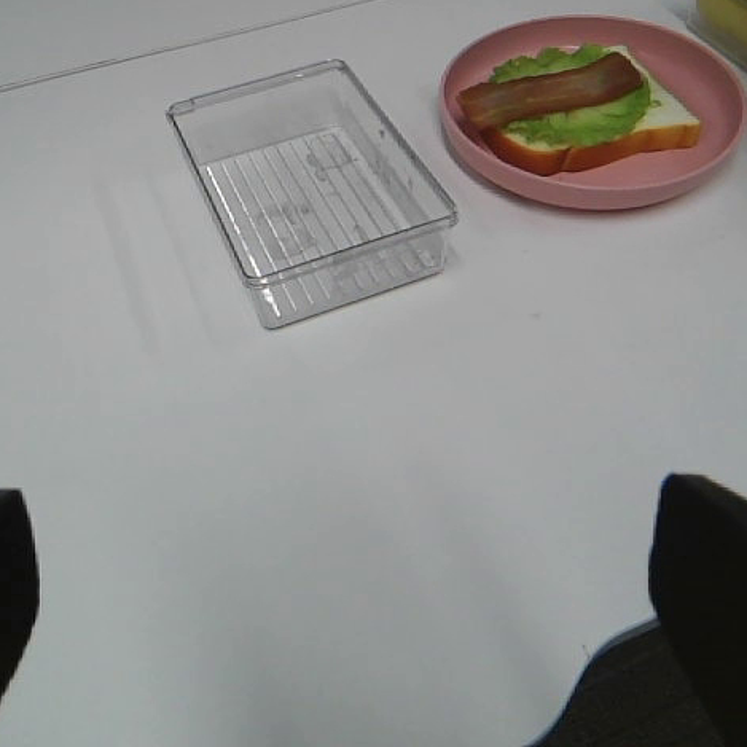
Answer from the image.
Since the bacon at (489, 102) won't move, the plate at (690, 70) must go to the left in the image to meet it.
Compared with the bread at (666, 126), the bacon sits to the left in the photo.
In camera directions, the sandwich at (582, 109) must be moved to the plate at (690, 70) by 0.092 meters to the right, 0.039 meters up and 0.039 meters forward.
